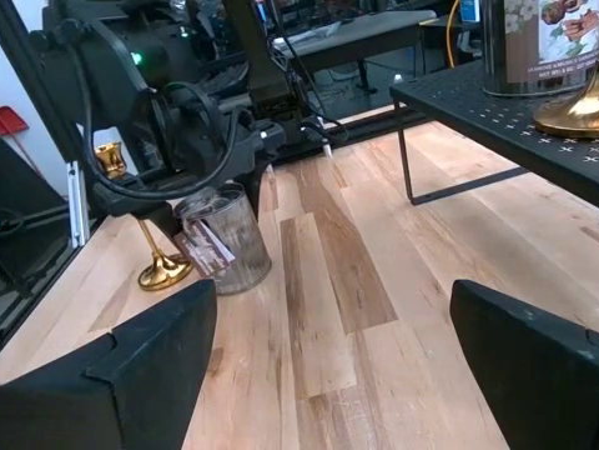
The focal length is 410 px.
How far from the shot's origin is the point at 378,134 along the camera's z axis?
0.721 meters

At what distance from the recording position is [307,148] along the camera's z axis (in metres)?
0.716

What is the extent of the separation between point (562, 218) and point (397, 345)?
21.3 cm

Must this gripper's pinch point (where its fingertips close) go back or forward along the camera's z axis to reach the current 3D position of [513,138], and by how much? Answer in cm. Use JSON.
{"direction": "forward", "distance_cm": 11.0}

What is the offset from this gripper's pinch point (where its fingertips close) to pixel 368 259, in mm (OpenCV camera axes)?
(57, 15, 288)

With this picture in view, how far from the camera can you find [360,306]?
34.0cm

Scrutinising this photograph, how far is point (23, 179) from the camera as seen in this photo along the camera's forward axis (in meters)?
3.091

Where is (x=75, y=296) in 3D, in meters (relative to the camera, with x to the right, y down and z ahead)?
(-0.277, 0.089, 0.498)

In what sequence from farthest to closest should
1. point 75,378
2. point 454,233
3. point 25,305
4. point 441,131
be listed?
point 441,131 → point 25,305 → point 454,233 → point 75,378

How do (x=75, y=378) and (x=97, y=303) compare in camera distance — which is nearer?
(x=75, y=378)

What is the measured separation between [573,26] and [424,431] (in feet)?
0.842

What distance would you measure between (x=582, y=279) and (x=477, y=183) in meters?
0.192

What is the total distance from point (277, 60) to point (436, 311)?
0.479 m

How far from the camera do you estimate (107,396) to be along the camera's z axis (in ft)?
0.184

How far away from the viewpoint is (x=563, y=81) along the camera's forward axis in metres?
0.253

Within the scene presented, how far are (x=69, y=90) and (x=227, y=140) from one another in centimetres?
11.2

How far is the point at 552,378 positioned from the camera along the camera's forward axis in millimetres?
69

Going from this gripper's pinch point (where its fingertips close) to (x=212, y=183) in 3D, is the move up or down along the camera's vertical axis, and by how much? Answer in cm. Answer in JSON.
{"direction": "up", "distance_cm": 5.2}

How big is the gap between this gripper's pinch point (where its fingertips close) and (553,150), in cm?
15.0

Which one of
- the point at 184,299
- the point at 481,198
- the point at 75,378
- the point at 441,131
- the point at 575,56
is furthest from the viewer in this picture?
the point at 441,131

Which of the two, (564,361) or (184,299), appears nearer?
(564,361)

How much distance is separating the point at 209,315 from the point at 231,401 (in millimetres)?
220

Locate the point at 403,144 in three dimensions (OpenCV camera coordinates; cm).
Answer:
(11.5, -8.9, 44.2)

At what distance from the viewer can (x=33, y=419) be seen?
1.67 inches

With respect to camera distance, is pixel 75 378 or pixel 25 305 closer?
pixel 75 378

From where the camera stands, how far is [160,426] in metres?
0.073

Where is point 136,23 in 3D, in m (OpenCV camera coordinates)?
(-0.124, -0.153, 0.307)
